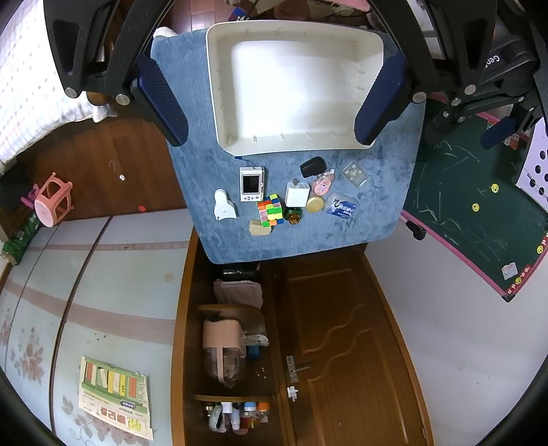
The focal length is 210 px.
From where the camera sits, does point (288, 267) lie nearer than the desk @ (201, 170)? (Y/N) N.
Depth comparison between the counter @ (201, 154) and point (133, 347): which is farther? Point (133, 347).
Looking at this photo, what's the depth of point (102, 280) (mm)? ~803 mm.
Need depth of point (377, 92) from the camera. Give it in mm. ~81 mm.
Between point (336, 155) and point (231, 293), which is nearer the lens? Point (336, 155).
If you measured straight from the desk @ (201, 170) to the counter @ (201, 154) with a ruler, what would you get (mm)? ~42 mm.
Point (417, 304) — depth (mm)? ~927 mm.
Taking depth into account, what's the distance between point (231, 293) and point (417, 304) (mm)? ~1116 mm.
